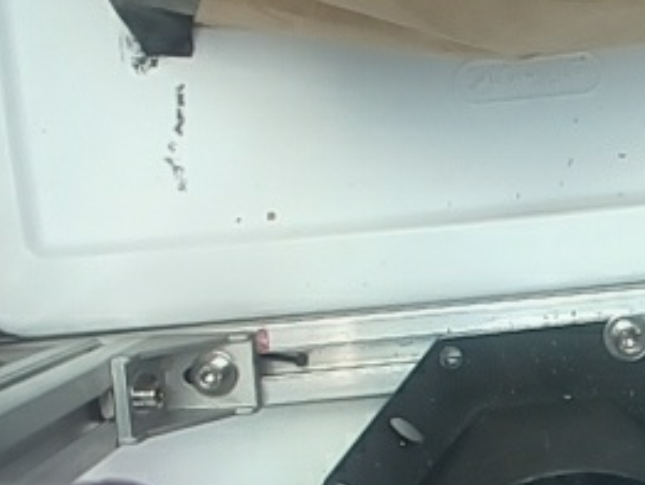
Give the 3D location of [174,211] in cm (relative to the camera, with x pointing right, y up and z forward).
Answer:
(-5.2, 1.1, 29.9)

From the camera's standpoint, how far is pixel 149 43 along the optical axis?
11.56 inches

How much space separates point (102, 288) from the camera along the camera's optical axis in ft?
0.987

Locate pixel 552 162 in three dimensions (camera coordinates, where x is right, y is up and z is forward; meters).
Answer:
(0.078, 0.028, 0.276)

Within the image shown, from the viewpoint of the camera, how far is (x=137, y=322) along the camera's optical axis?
299 mm

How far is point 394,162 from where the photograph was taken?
286 millimetres

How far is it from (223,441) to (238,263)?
0.202 feet

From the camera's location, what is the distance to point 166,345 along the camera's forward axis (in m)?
0.287

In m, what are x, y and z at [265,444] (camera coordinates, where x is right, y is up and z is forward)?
(-0.020, -0.069, 0.287)

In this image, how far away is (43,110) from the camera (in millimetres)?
311

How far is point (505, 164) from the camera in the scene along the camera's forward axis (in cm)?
27.9

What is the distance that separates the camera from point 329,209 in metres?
0.290

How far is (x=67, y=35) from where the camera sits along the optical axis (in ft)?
1.020
